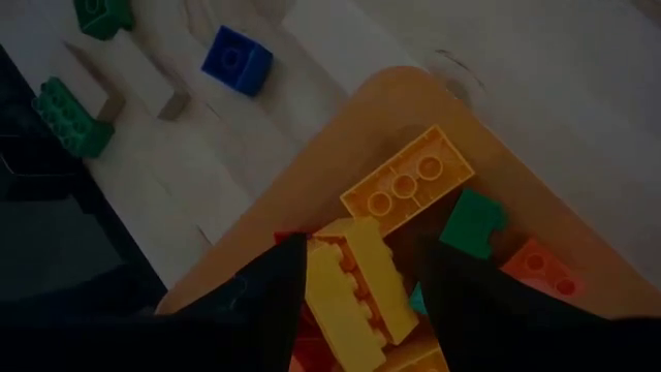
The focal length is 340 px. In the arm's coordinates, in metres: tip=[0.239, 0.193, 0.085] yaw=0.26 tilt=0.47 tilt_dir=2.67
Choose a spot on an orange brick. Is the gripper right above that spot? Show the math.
Orange brick: pixel (408, 180)
Where the gripper would land: (402, 215)
Offset right in the image ≈ 0.002 m
Offset up in the image ≈ 0.018 m
Image right, in the arm's axes = (cos(yaw), sin(yaw)) = (cos(0.26), sin(0.26)) = (0.966, 0.257)
Image up, in the arm's axes = (-sin(yaw), cos(yaw)) = (-0.257, 0.966)
Move = offset right · image right + offset up · image up = 0.002 · (0.966, 0.257) + 0.018 · (-0.257, 0.966) = (-0.003, 0.018) m
Goal = tip + move = (0.239, 0.193) + (-0.003, 0.018) = (0.236, 0.211) m
Distance to move = √((-0.003)² + 0.018²) = 0.018 m
Lined up (within 0.02 m)? 0.018 < 0.02, so yes
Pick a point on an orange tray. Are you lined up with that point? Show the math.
Orange tray: pixel (392, 124)
Where the gripper would land: (402, 215)
Offset right in the image ≈ -0.010 m
Offset up in the image ≈ 0.050 m
Image right, in the arm's axes = (cos(yaw), sin(yaw)) = (cos(0.26), sin(0.26)) = (0.966, 0.257)
Image up, in the arm's axes = (-sin(yaw), cos(yaw)) = (-0.257, 0.966)
Move = offset right · image right + offset up · image up = -0.010 · (0.966, 0.257) + 0.050 · (-0.257, 0.966) = (-0.023, 0.046) m
Goal = tip + move = (0.239, 0.193) + (-0.023, 0.046) = (0.216, 0.239) m
Distance to move = √((-0.023)² + 0.046²) = 0.051 m
Lined up (within 0.02 m)? 0.051 ≥ 0.02, so no
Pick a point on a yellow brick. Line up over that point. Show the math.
Yellow brick: pixel (339, 303)
Where the gripper would land: (402, 215)
Offset right in the image ≈ -0.024 m
Offset up in the image ≈ -0.038 m
Image right, in the arm's axes = (cos(yaw), sin(yaw)) = (cos(0.26), sin(0.26)) = (0.966, 0.257)
Image up, in the arm's axes = (-sin(yaw), cos(yaw)) = (-0.257, 0.966)
Move = offset right · image right + offset up · image up = -0.024 · (0.966, 0.257) + (-0.038) · (-0.257, 0.966) = (-0.013, -0.043) m
Goal = tip + move = (0.239, 0.193) + (-0.013, -0.043) = (0.226, 0.150) m
Distance to move = √((-0.013)² + (-0.043)²) = 0.045 m
Lined up to begin with (within 0.02 m)? 0.045 ≥ 0.02, so no
